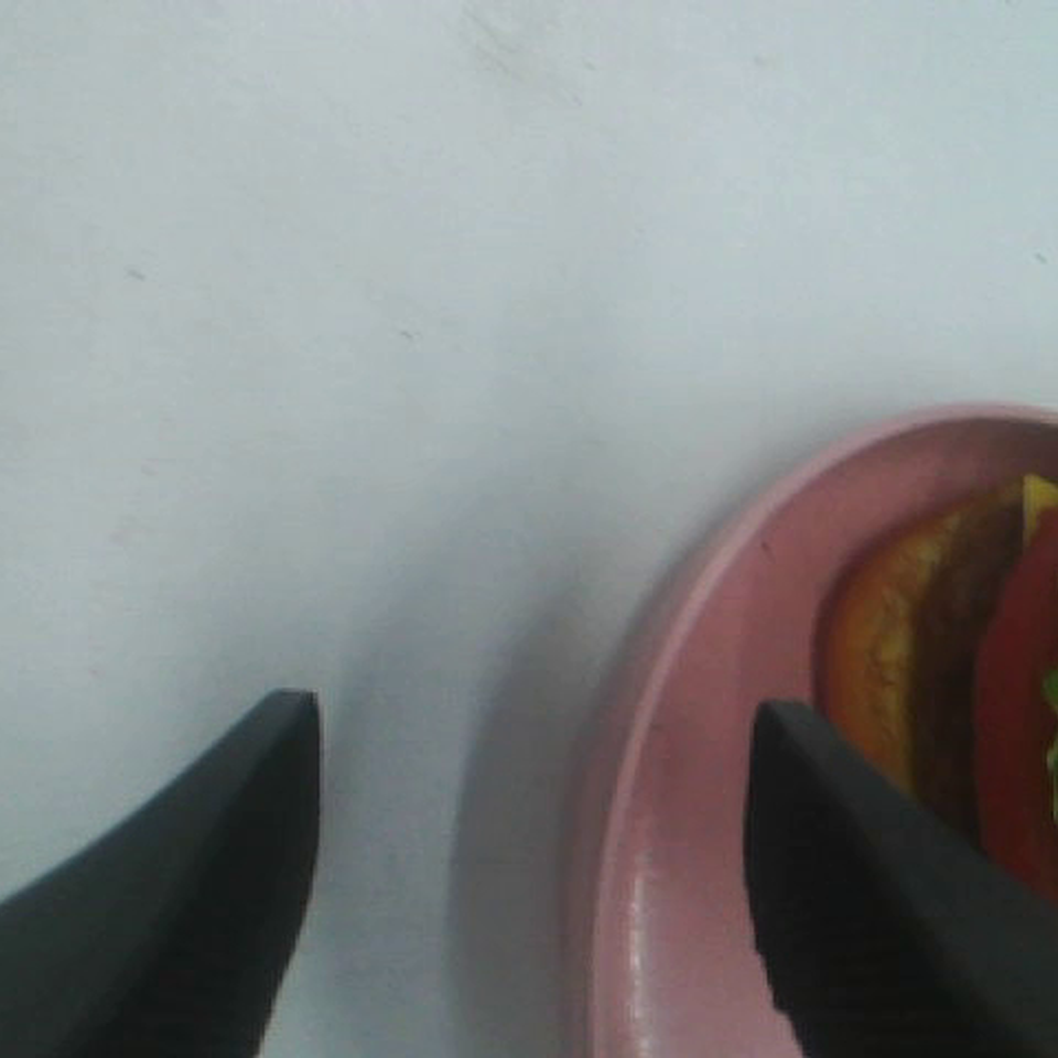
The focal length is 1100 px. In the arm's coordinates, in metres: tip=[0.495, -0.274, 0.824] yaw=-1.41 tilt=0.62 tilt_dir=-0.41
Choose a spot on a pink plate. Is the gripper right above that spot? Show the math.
Pink plate: pixel (666, 981)
Where the gripper would land: (391, 734)
Error right in the picture: about 0.045 m
Error up in the picture: about -0.040 m
Picture right, in the arm's axes = (cos(yaw), sin(yaw)) = (cos(-1.41), sin(-1.41)) = (0.160, -0.987)
Picture up, in the arm's axes = (-sin(yaw), cos(yaw)) = (0.987, 0.160)
Move = error right * picture right + error up * picture up = 0.045 * (0.160, -0.987) + (-0.040) * (0.987, 0.160) = (-0.032, -0.051) m
Goal = tip + move = (0.495, -0.274) + (-0.032, -0.051) = (0.463, -0.325) m
Length of the move = sqrt((-0.032)^2 + (-0.051)^2) = 0.060 m
Lined up (within 0.02 m)? 0.060 >= 0.02, so no
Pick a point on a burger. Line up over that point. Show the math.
Burger: pixel (1034, 660)
Where the gripper would land: (391, 734)
Error right in the picture: about 0.083 m
Error up in the picture: about 0.013 m
Picture right, in the arm's axes = (cos(yaw), sin(yaw)) = (cos(-1.41), sin(-1.41)) = (0.160, -0.987)
Picture up, in the arm's axes = (-sin(yaw), cos(yaw)) = (0.987, 0.160)
Move = error right * picture right + error up * picture up = 0.083 * (0.160, -0.987) + 0.013 * (0.987, 0.160) = (0.026, -0.080) m
Goal = tip + move = (0.495, -0.274) + (0.026, -0.080) = (0.521, -0.354) m
Length of the move = sqrt(0.026^2 + (-0.080)^2) = 0.084 m
Lined up already (within 0.02 m)? 0.084 >= 0.02, so no
